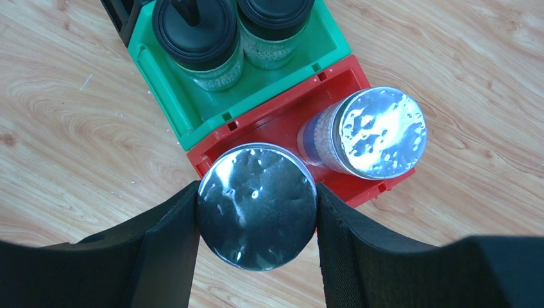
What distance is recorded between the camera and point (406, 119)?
167mm

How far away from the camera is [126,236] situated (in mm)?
77

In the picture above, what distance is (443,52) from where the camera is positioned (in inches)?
12.83

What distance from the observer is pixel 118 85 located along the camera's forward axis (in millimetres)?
308

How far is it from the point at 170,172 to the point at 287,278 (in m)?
0.181

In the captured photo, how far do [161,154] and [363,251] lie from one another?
28.6cm

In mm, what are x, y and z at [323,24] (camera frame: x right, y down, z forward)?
(47, -112, 242)

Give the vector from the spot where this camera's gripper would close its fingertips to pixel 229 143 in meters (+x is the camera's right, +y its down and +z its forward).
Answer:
(-0.033, -0.028, 0.117)

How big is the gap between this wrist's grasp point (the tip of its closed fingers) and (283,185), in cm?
3.0

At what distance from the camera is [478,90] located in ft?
1.076

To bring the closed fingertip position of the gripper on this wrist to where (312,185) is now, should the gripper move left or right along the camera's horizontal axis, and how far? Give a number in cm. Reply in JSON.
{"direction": "right", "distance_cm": 2.5}

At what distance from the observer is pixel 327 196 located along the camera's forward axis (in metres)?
0.118

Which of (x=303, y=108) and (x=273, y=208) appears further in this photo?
(x=303, y=108)

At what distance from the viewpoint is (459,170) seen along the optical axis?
32.7 centimetres

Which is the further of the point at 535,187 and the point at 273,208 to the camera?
the point at 535,187

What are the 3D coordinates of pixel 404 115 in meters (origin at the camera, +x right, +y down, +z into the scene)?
(0.082, -0.022, 0.167)

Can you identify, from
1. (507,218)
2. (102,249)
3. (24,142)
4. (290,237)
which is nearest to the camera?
(102,249)

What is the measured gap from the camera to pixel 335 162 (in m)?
0.190

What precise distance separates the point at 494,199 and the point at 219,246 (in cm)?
36.0

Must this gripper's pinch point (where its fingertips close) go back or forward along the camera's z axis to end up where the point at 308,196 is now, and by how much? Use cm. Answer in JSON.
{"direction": "back", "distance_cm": 2.7}

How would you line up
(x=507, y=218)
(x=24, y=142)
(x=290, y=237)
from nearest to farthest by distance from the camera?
(x=290, y=237), (x=24, y=142), (x=507, y=218)

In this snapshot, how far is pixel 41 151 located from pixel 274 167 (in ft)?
1.030

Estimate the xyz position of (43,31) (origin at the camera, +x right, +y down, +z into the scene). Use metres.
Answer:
(-0.251, -0.135, 0.303)

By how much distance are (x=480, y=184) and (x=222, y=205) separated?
34.4 centimetres

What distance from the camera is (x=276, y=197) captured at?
4.78 inches

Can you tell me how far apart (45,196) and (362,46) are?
398 mm

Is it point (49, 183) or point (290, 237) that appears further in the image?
point (49, 183)
